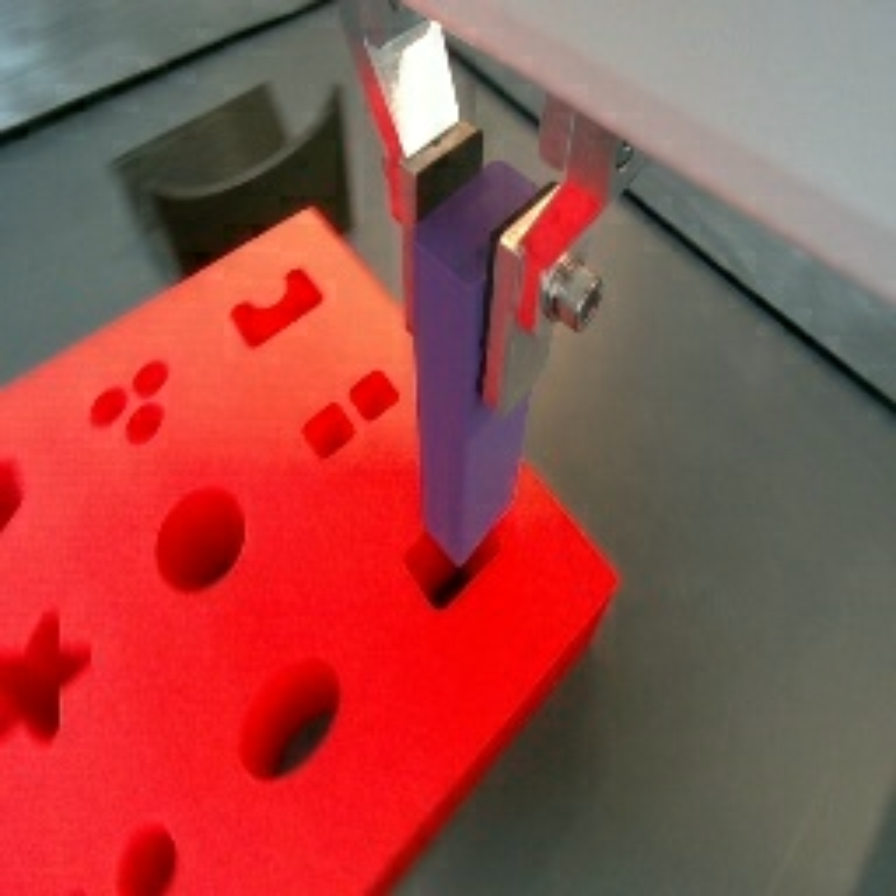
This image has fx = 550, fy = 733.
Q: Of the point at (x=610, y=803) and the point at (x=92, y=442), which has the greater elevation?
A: the point at (x=92, y=442)
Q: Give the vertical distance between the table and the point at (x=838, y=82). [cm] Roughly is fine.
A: about 22 centimeters
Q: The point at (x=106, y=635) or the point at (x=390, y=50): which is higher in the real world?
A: the point at (x=390, y=50)
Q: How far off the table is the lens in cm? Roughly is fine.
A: about 25 centimeters
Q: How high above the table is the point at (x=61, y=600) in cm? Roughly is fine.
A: about 5 centimeters
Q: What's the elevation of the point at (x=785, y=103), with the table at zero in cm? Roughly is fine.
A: about 21 centimeters
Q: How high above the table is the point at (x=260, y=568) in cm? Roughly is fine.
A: about 5 centimeters
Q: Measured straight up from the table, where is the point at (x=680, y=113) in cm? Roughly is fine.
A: about 21 centimeters
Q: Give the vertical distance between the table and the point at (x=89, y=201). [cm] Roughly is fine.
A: about 0 centimeters
